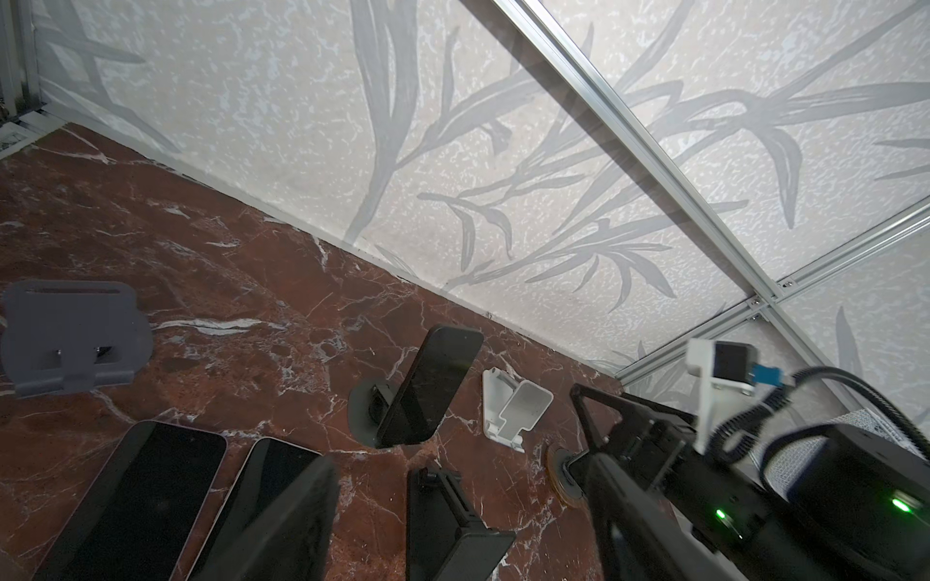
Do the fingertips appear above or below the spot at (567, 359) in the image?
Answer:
Below.
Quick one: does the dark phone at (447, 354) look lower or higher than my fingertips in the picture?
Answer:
Higher.
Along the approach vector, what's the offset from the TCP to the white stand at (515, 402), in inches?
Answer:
Around 11.6 in.
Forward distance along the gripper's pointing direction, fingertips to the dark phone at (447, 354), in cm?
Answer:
Around 20.9 cm.
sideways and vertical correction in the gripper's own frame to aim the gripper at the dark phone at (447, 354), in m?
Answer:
0.013 m to the left; 0.117 m down.
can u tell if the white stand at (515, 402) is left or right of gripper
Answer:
Right.
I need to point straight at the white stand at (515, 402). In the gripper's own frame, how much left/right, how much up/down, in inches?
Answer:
3.1 in to the right; 10.4 in down.
